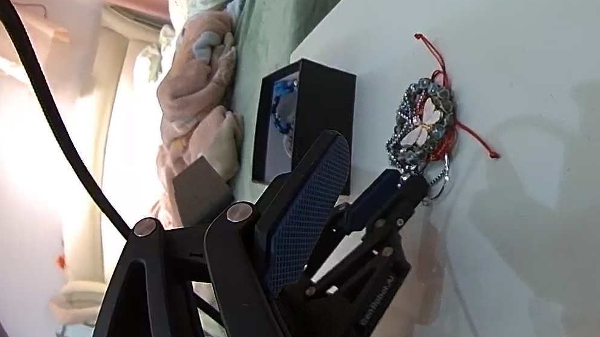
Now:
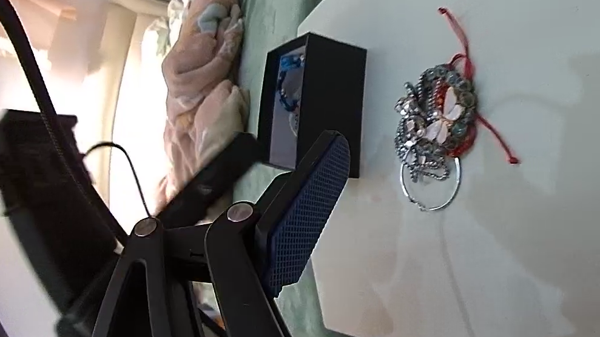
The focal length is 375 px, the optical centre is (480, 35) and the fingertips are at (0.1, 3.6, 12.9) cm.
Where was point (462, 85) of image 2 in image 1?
[441, 93]
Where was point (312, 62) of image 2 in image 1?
[305, 86]
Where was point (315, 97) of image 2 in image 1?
[308, 119]
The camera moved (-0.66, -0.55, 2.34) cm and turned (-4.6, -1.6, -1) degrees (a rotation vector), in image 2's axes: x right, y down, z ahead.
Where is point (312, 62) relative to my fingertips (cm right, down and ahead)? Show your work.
In image 1: (305, 86)
Lens distortion: too large to triangulate
Estimated depth ≈ 27.4 cm
Right of the camera ≈ -13.2 cm
Down from the camera ≈ 2.1 cm
Offset = (right, down, depth) - fingertips = (-13.2, 2.1, 27.4) - (0.1, 3.6, 12.9) = (-13.3, -1.5, 14.5) cm
Between the fingers? no
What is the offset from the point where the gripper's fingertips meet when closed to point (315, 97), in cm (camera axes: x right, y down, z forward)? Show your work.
In image 1: (308, 119)
Lens distortion: too large to triangulate
Estimated depth ≈ 27.0 cm
Right of the camera ≈ -12.9 cm
Down from the camera ≈ 4.9 cm
Offset = (right, down, depth) - fingertips = (-12.9, 4.9, 27.0) - (0.1, 3.6, 12.9) = (-13.0, 1.3, 14.1) cm
Between the fingers? no
